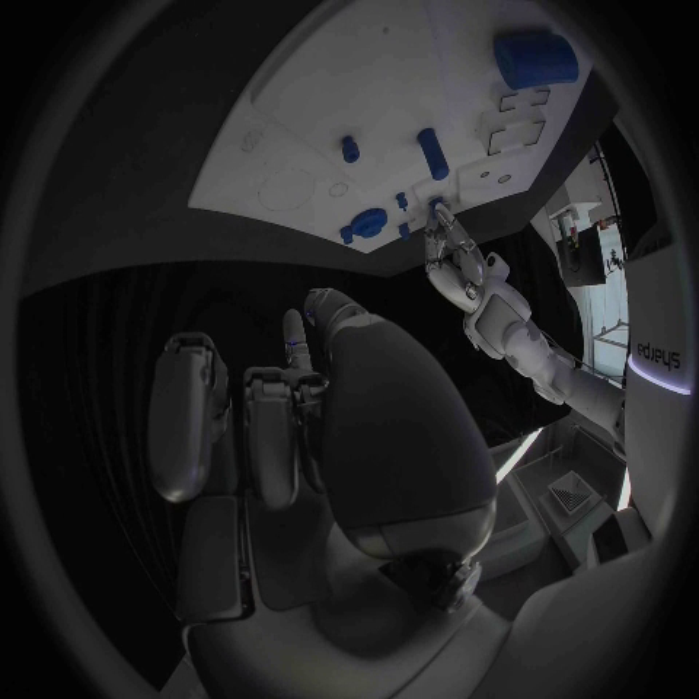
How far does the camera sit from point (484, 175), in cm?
19.2

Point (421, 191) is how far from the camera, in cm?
23.0

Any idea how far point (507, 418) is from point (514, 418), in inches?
3.3

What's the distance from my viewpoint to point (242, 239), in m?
0.239

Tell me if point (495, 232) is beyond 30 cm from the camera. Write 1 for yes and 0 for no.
1

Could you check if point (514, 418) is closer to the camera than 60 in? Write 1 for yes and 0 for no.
1

